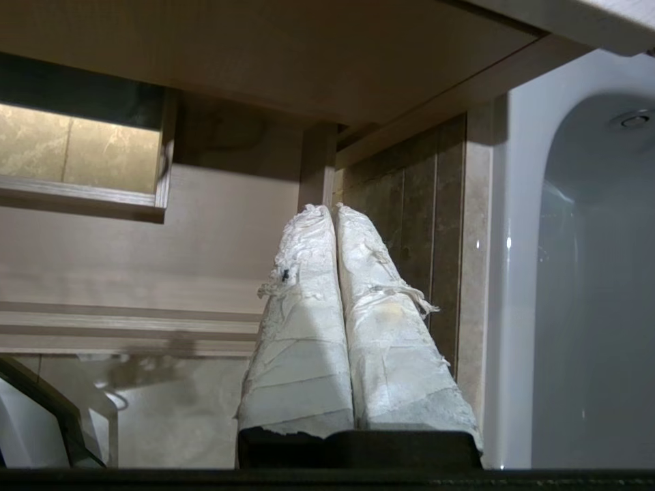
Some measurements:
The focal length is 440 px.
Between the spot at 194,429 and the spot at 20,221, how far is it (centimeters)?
61.0 cm
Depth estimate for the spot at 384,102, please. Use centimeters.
56.7 cm
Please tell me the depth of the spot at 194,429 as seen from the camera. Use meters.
0.970 m
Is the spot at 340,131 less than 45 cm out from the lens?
nope
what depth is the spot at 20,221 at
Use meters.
0.587 m
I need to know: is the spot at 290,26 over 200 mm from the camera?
yep
